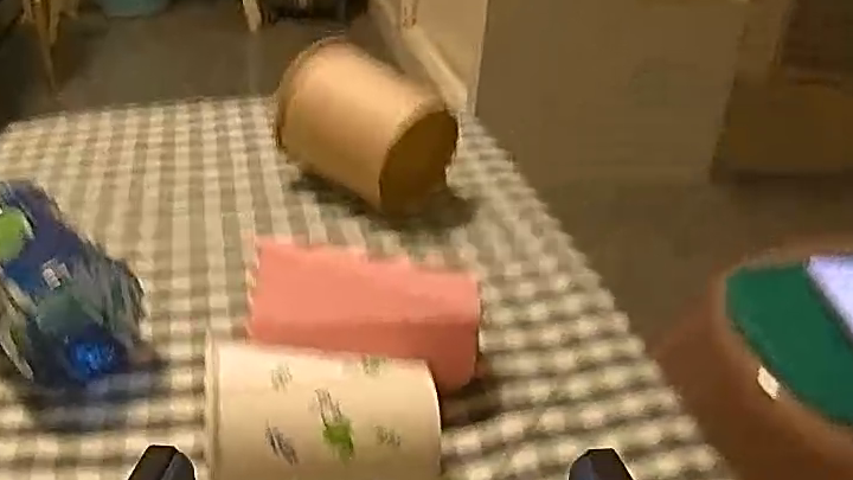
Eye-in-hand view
In a NumPy image array indexed as img[row, col] with row 0 at the top, is the row index of the pink sponge block located at column 367, row 308 smaller than that of the white paper cup?
=> Yes.
Plotting raw top-origin pixel (x, y) centers on a standard y-up chart, which point sits nearer the chart's top, the pink sponge block located at column 367, row 308 or the white paper cup?
=> The white paper cup.
